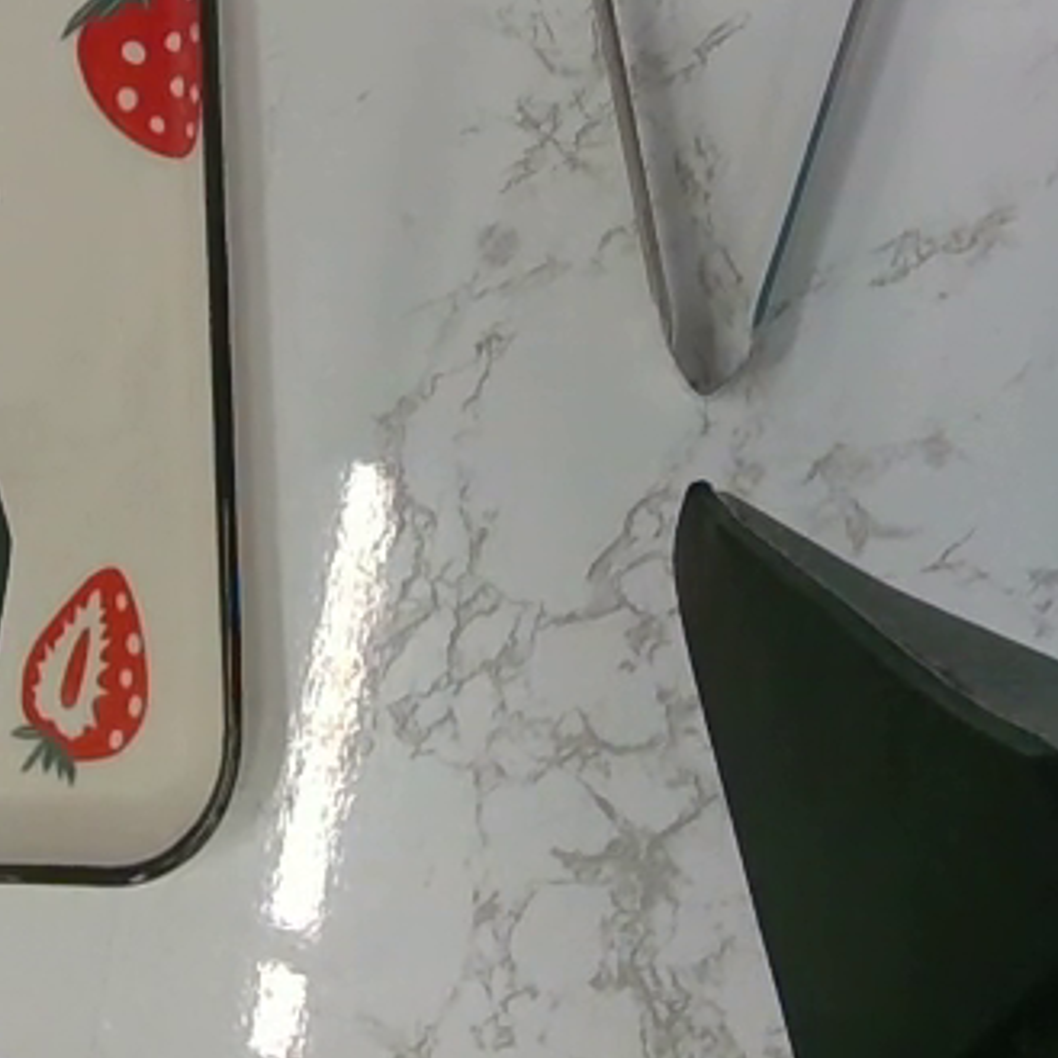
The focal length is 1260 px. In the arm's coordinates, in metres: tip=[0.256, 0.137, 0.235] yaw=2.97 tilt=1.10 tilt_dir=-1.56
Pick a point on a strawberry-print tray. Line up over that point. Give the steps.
Strawberry-print tray: pixel (40, 239)
Spot straight below the gripper: (613, 569)
Gap right in the image ≈ -0.188 m
Gap up in the image ≈ 0.116 m
Image right, in the arm's axes = (cos(yaw), sin(yaw)) = (cos(2.97), sin(2.97)) = (-0.985, 0.171)
Image up, in the arm's axes = (-sin(yaw), cos(yaw)) = (-0.171, -0.985)
Move = gap right · image right + gap up · image up = -0.188 · (-0.985, 0.171) + 0.116 · (-0.171, -0.985) = (0.165, -0.146) m
New position = tip + move = (0.256, 0.137) + (0.165, -0.146) = (0.421, -0.009) m
Length of the move = √(0.165² + (-0.146)²) = 0.220 m
Lined up before moving (within 0.02 m)? 0.220 ≥ 0.02, so no
